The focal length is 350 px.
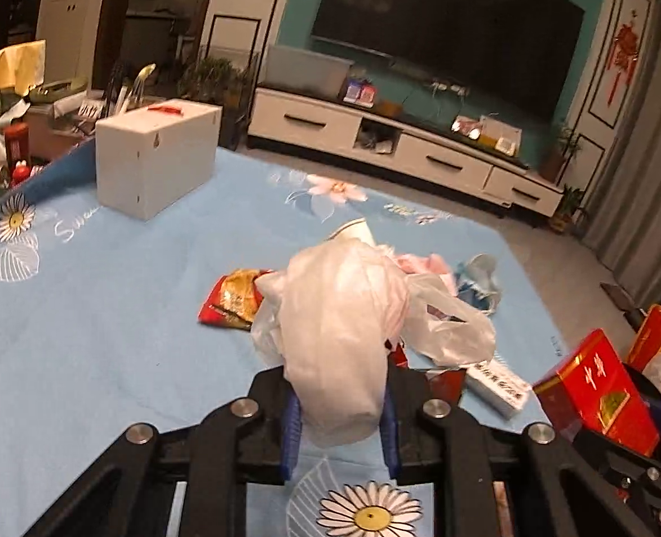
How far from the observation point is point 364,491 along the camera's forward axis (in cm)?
20.7

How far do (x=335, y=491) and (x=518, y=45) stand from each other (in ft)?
7.891

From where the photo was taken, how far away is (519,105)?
1.836 meters

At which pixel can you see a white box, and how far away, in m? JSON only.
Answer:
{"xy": [155, 160], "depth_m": 0.370}

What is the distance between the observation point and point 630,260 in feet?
5.801

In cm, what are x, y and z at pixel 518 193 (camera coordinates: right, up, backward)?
(120.3, 47.3, -194.7)

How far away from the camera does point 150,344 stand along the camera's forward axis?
0.856 feet

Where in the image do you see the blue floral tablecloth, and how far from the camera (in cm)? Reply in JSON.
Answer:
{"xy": [71, 323], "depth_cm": 24.5}

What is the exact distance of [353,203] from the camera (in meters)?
0.581

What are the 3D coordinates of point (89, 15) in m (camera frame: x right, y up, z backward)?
(-1.822, 1.859, -1.571)

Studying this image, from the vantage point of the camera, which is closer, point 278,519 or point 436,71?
point 278,519

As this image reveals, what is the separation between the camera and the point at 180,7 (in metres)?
2.837

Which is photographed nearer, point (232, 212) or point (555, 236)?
point (232, 212)

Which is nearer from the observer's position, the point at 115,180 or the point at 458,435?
the point at 458,435

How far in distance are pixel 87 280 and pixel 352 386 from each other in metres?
0.325

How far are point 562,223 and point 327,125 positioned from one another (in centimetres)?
184.6

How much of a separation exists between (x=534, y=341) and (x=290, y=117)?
173.1cm

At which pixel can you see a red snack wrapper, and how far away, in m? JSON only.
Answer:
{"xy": [231, 298], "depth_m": 0.305}

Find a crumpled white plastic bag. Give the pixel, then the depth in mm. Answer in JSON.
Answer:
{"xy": [338, 329], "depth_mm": 88}

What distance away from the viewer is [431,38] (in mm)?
1670

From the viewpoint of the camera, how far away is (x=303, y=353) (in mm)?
87
